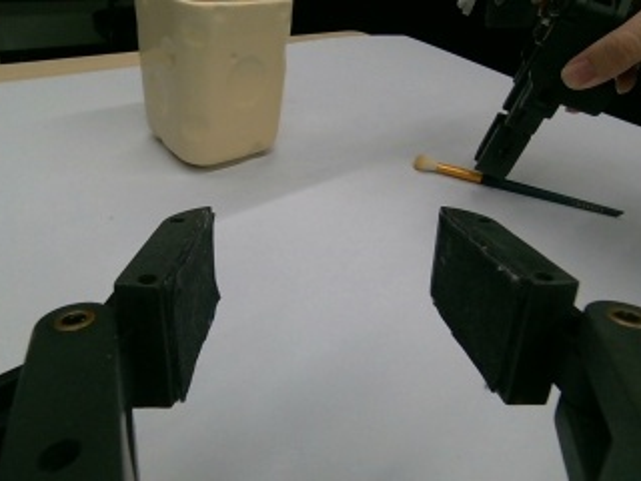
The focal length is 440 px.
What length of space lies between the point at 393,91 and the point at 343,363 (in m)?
0.368

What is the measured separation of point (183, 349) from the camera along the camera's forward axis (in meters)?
0.080

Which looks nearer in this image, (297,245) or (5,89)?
(297,245)

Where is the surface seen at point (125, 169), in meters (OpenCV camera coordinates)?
(-0.136, -0.049, 0.296)

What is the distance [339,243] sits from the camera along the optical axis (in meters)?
0.270

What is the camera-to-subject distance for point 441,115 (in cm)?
45.2

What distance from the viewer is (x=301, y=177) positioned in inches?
12.63

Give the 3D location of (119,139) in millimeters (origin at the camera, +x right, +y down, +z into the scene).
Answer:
(-155, -78, 325)

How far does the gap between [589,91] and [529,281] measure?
10.44 inches

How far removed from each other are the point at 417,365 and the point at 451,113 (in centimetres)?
33.1

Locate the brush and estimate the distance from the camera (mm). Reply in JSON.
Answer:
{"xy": [535, 189], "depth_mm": 350}

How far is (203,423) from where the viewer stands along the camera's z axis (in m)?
0.170

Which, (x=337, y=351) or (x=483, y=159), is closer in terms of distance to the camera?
(x=337, y=351)

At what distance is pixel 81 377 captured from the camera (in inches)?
2.28

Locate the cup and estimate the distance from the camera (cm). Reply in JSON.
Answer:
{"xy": [215, 77], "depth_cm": 26.3}

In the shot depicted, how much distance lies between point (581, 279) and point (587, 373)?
0.797 feet

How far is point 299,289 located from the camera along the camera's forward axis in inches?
9.24

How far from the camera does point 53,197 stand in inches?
10.25

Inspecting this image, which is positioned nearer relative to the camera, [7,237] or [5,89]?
[7,237]
